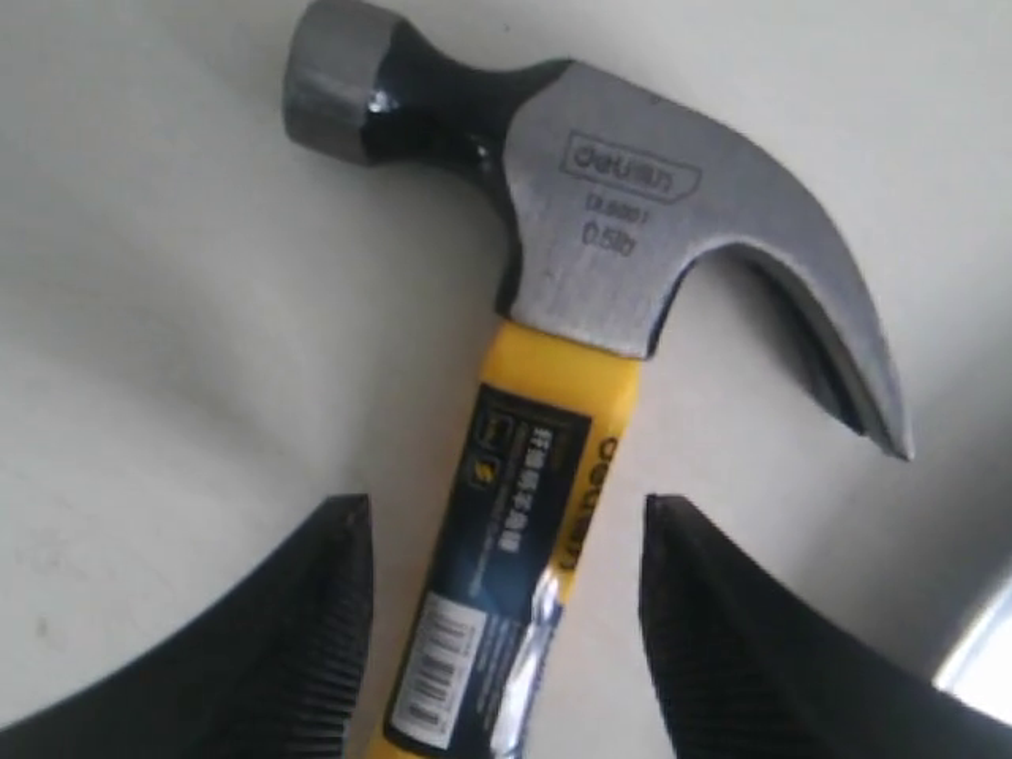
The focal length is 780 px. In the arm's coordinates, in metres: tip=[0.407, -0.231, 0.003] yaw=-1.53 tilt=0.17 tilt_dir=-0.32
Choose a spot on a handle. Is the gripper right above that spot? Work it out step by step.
Handle: at (554, 407)
Going straight down, the gripper lands at: (513, 547)
Gap right in the picture ≈ 0.007 m
Gap up in the picture ≈ 0.022 m
Picture right, in the arm's axes = (cos(yaw), sin(yaw)) = (cos(-1.53), sin(-1.53)) = (0.041, -0.999)
Picture up, in the arm's axes = (-sin(yaw), cos(yaw)) = (0.999, 0.041)
Move = gap right × picture right + gap up × picture up = 0.007 × (0.041, -0.999) + 0.022 × (0.999, 0.041) = (0.022, -0.006) m
New position = tip + move = (0.407, -0.231) + (0.022, -0.006) = (0.429, -0.237) m
Distance to move = √(0.022² + (-0.006)²) = 0.023 m
Lined up (within 0.02 m)? 0.023 ≥ 0.02, so no
